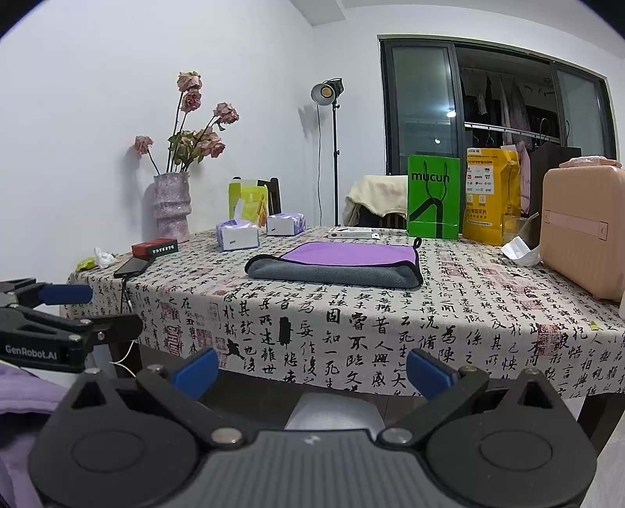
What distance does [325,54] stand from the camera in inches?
76.83

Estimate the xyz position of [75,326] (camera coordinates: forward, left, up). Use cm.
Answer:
(12.3, 13.6, -2.6)

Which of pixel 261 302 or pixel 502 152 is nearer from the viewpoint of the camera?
pixel 261 302

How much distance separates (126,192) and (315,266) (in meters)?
0.730

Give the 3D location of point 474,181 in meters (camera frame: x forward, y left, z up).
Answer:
(0.791, -0.513, 0.319)

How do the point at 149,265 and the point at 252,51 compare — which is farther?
the point at 252,51

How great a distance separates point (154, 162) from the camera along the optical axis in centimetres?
79.7

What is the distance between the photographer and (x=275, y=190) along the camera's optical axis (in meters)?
1.674

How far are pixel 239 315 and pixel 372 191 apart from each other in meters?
1.522

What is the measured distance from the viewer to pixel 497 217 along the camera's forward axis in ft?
2.489

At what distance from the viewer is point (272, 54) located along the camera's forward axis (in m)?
1.437

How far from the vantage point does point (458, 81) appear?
1.798 meters

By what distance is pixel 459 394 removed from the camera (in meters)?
0.070

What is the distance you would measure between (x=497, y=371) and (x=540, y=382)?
0.306 meters

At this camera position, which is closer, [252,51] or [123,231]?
[123,231]

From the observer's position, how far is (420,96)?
2008 mm

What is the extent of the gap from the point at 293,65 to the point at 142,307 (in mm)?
2053

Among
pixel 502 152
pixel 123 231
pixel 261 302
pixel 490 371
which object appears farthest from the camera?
pixel 123 231

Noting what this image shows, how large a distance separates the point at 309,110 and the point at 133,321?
2294mm

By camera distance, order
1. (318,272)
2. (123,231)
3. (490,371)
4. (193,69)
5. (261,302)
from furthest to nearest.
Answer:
(193,69) → (123,231) → (318,272) → (261,302) → (490,371)

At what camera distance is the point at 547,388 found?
0.063m

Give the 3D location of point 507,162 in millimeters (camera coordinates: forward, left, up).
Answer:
(690, -592, 364)

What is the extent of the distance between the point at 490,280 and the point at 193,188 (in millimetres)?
1096
